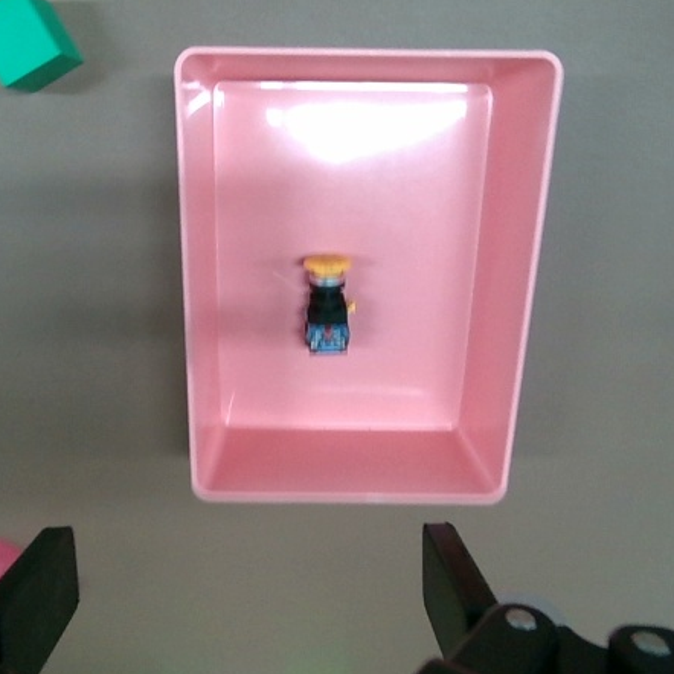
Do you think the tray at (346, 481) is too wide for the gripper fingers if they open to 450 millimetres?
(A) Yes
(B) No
(B)
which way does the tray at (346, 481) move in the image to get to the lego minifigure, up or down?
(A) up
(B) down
(A)
